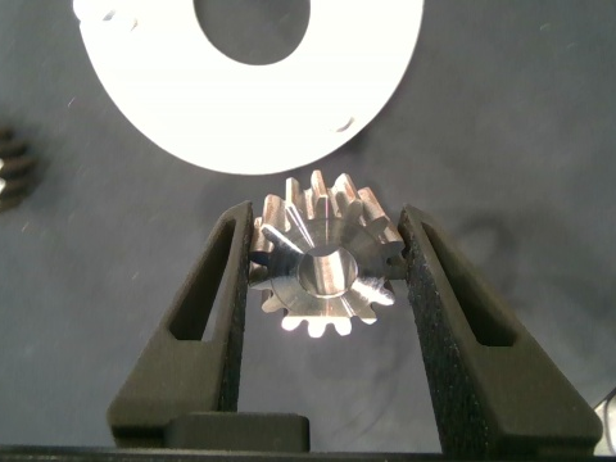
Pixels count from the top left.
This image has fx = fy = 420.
Query: Give the pixel coordinates of the white disc.
Result: (252,77)
Query: Tell me the distance between the camera and the spot at (357,410). (in inches) No need to be exact. Just the number.
Result: 9
